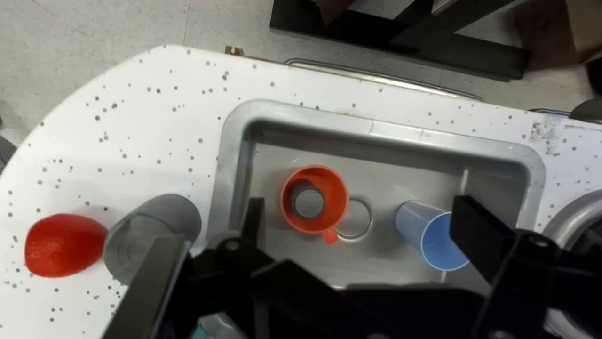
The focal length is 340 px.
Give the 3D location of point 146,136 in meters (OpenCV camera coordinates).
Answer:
(-0.110, -0.024, 0.247)

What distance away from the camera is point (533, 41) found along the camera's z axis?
0.791m

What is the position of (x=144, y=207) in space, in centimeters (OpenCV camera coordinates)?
(-9.7, 2.4, 21.5)

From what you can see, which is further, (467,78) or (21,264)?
(467,78)

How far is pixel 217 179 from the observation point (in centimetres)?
25.3

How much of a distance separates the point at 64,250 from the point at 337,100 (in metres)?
0.209

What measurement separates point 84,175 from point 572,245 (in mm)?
362

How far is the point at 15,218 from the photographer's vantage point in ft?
0.817

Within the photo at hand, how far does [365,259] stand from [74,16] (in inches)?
31.90

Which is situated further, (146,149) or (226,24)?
(226,24)

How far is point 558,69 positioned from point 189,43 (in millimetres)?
874

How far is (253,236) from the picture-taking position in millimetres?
119

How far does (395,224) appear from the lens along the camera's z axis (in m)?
0.331

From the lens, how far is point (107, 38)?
0.759 meters

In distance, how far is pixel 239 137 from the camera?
0.816 ft

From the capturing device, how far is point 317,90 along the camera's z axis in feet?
0.824

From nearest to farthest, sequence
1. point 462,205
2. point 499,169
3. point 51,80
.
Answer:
point 462,205
point 499,169
point 51,80

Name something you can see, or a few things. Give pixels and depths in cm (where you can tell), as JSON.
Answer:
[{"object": "orange cup", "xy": [335, 211], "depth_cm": 27.9}, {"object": "red toy", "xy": [66, 244], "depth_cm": 22.4}, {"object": "blue cup", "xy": [444, 243]}, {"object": "grey cup", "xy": [171, 218], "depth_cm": 20.9}, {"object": "sink", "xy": [414, 137], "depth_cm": 26.0}]
